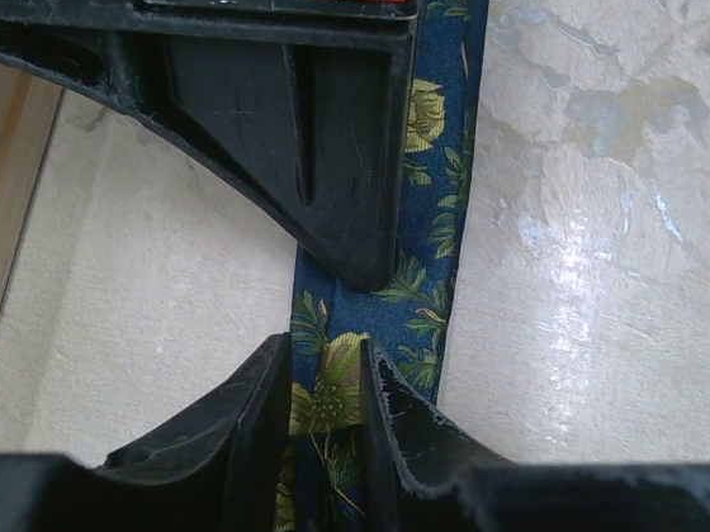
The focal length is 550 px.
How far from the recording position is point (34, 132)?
18.2 centimetres

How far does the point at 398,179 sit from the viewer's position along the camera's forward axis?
4.85 inches

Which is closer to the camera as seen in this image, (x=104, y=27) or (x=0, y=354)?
(x=104, y=27)

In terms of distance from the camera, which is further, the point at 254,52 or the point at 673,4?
the point at 673,4

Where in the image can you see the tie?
(438, 183)

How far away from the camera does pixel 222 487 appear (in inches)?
2.76

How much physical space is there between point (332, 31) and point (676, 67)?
15.0cm

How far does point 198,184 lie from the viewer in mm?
183

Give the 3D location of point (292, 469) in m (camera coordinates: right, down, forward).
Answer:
(-0.018, 0.058, 0.158)

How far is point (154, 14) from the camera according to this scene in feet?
0.32

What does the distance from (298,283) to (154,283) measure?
0.05 m

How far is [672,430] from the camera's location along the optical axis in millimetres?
162

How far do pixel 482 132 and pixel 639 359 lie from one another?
0.09 meters

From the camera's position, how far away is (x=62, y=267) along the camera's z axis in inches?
7.02

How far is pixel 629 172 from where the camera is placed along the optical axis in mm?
179

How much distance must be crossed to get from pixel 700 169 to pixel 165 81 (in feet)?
0.55

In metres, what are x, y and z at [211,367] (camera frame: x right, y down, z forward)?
(-0.045, 0.032, 0.170)

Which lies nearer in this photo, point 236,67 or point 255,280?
point 236,67
